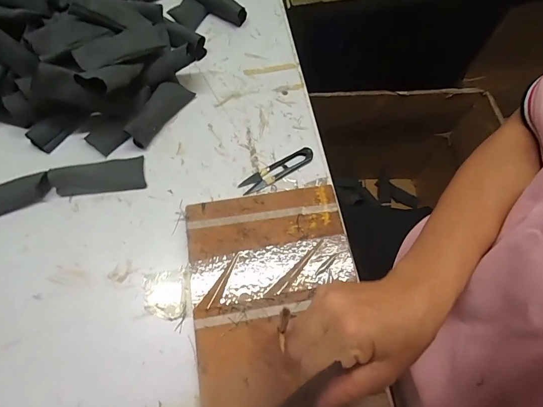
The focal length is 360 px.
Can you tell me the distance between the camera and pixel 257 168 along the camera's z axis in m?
0.451

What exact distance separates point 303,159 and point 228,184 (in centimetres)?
10.1

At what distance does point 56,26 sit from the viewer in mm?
435

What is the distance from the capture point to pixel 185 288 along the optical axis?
1.284 feet

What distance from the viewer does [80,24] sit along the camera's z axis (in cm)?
43.5

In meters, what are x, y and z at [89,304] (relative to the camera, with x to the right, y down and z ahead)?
(-0.196, 0.110, 0.383)

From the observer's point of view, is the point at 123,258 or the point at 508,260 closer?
the point at 508,260

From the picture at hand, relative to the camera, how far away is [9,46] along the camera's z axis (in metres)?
0.416

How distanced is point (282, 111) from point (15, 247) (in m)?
0.366

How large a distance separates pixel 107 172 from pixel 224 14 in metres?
0.300

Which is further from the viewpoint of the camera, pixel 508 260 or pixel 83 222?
pixel 83 222

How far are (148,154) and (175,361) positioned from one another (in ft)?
0.816

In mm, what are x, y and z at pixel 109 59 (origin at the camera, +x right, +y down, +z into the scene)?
(-193, -171, 422)

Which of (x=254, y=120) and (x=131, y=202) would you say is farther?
(x=254, y=120)

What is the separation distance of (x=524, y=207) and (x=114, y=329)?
391 millimetres

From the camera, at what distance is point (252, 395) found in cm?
34.1

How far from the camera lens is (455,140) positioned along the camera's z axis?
97.8cm

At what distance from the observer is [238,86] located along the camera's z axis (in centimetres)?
50.1

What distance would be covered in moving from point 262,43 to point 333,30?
0.190 m

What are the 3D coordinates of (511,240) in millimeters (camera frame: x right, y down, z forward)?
(166, 25, 246)

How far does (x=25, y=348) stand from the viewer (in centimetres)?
36.9

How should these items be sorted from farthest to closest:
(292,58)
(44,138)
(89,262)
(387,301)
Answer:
(292,58) > (44,138) > (89,262) > (387,301)

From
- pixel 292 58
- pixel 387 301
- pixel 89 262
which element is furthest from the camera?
pixel 292 58
